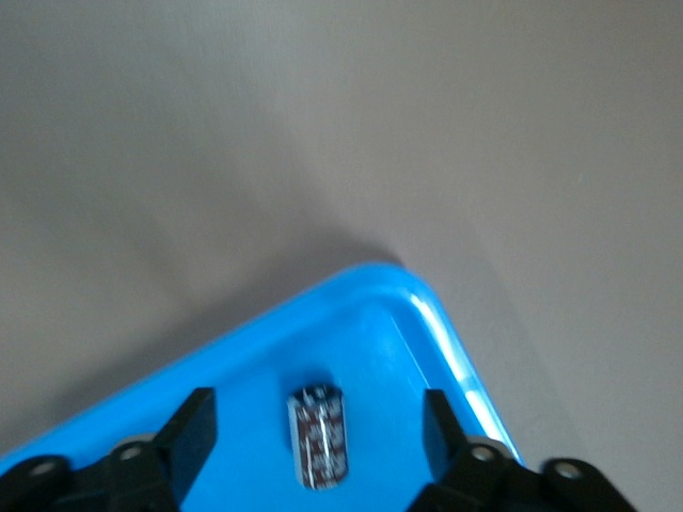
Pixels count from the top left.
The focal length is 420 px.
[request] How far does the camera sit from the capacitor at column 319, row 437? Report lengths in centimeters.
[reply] Maybe 21.1 cm.
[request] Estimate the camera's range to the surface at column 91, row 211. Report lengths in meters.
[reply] I'd estimate 0.219 m.
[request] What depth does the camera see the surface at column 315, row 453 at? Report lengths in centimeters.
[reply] 21.2 cm, roughly.
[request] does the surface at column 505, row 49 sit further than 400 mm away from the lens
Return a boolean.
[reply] false
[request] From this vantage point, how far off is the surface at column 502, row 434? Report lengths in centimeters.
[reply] 21.0 cm, roughly.
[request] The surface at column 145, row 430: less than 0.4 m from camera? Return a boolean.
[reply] true
